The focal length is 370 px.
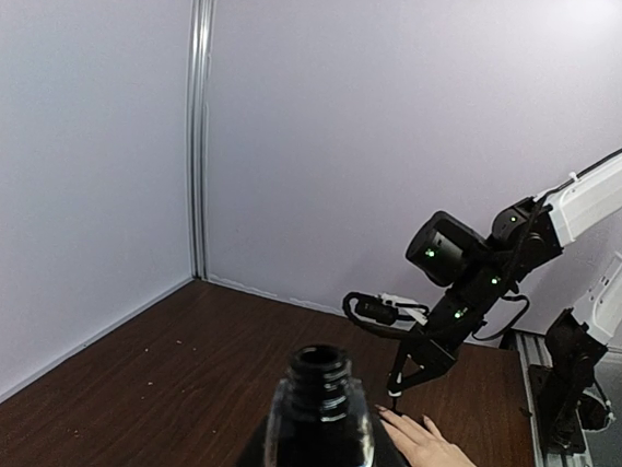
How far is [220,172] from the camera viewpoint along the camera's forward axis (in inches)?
31.00

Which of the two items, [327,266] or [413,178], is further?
[327,266]

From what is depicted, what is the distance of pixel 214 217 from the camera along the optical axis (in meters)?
0.82

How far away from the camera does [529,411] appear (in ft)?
1.42

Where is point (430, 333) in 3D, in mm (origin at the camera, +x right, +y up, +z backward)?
(137, -114, -396)

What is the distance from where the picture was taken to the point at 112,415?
15.77 inches

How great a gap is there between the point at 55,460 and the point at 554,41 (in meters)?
0.97

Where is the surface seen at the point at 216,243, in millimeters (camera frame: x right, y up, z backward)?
(-220, -23, -842)

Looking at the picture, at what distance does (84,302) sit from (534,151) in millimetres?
844

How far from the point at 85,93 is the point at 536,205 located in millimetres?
664

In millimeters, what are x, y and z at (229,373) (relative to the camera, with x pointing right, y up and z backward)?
(-125, -211, -520)

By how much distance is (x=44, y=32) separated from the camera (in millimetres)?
391

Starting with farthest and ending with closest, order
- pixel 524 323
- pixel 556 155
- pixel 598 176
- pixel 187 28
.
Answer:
pixel 187 28
pixel 524 323
pixel 556 155
pixel 598 176

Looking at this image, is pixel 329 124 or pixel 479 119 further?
pixel 329 124

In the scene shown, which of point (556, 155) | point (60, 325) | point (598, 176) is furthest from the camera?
point (556, 155)

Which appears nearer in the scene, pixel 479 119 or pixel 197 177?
pixel 479 119

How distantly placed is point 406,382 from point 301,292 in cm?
39.7

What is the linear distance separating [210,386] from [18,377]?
328 mm

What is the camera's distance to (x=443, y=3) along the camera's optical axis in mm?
541

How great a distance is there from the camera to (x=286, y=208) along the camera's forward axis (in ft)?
2.48

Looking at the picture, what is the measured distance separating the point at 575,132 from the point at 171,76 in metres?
0.79

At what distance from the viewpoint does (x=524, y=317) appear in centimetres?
63.3

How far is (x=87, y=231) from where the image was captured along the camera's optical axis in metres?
0.56
